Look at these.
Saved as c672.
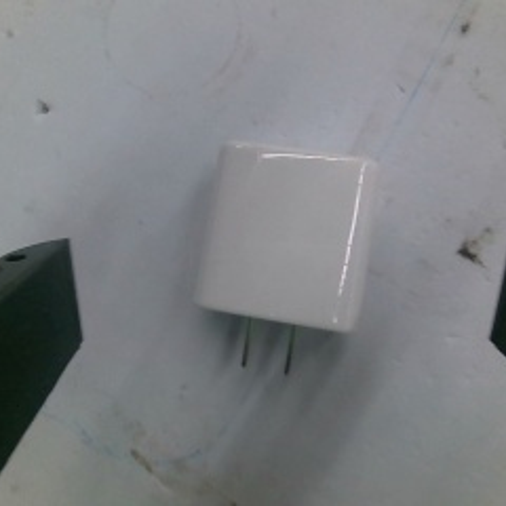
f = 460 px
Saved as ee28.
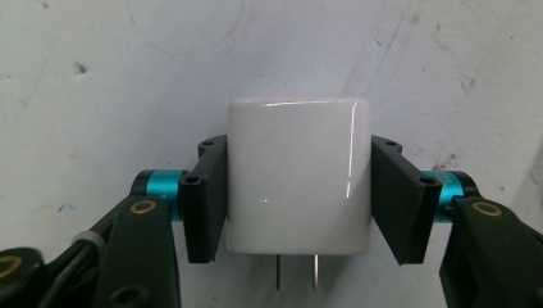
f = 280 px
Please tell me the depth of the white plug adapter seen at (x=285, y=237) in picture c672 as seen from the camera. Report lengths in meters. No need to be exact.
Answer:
0.12 m
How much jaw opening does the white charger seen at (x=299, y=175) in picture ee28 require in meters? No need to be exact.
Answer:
0.04 m
